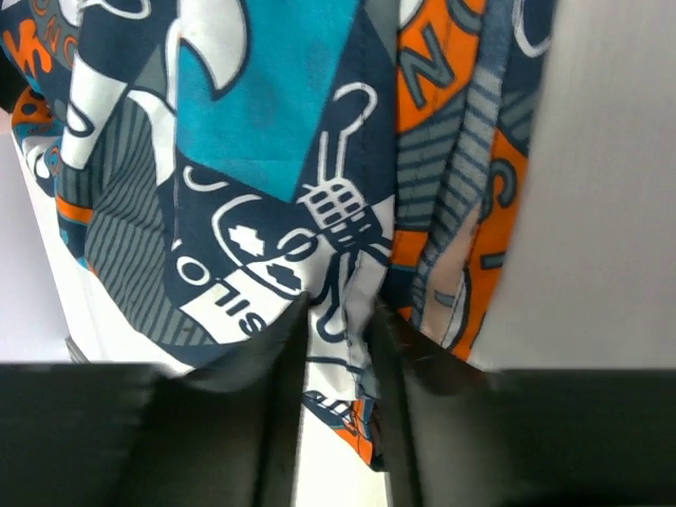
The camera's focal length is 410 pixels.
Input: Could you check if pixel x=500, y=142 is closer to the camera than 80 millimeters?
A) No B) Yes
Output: A
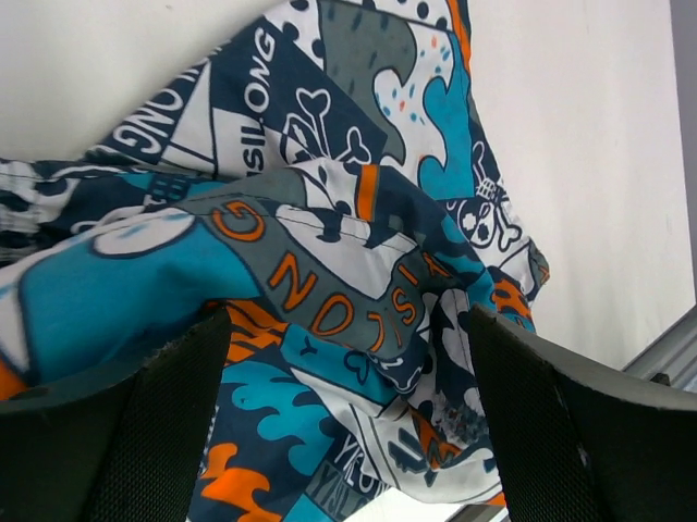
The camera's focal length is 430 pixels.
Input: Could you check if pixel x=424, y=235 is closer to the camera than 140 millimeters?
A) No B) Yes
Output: A
